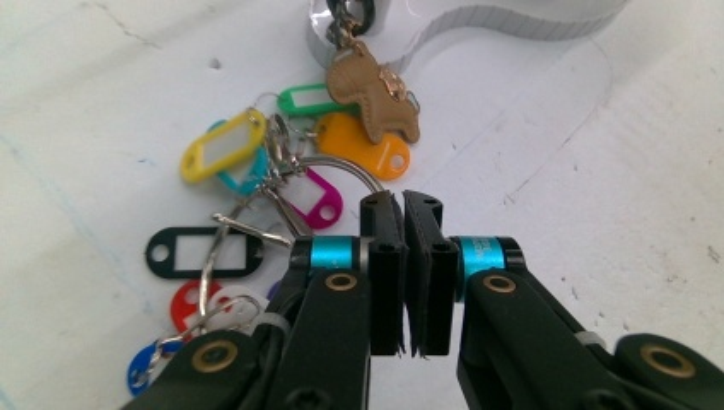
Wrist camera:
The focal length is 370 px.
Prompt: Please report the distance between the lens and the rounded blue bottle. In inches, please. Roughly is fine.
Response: no rounded blue bottle in this image

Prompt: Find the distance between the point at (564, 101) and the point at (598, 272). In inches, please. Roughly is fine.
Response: 4 inches

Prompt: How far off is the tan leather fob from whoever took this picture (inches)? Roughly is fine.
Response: 7 inches

